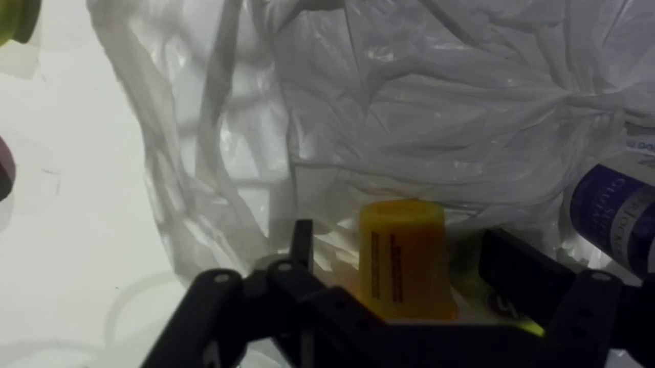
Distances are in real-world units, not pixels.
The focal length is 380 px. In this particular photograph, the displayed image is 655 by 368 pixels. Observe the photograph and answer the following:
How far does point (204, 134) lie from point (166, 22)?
4.1cm

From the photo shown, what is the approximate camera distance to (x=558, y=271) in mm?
117

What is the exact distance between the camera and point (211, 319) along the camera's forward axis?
0.309 ft

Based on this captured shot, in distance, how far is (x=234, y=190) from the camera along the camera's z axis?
0.533 ft

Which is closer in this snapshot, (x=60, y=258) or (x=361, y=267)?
(x=361, y=267)

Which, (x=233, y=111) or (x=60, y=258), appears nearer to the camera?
(x=233, y=111)

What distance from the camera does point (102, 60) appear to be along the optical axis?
17.9 centimetres

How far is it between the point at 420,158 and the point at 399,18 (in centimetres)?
6.3

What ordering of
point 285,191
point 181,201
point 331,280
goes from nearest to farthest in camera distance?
point 181,201 → point 285,191 → point 331,280

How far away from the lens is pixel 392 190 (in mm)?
184

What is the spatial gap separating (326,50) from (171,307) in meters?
0.169

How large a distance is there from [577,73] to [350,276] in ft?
0.457

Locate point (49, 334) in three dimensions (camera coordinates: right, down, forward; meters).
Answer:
(-0.170, 0.090, 0.229)

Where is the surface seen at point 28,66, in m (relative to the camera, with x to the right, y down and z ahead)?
(-0.145, -0.058, 0.181)

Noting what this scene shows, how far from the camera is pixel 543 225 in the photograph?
0.184 m

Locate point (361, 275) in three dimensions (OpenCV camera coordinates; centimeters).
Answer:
(1.4, 4.0, 16.8)

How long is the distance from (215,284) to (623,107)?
0.586 feet

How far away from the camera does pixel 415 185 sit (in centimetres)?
18.3

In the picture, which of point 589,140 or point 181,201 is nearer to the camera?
point 181,201

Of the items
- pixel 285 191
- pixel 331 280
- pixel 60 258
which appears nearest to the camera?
pixel 285 191

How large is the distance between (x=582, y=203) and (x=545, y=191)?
16 mm

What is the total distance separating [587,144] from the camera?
16.9cm

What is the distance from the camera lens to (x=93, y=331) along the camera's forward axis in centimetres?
22.7
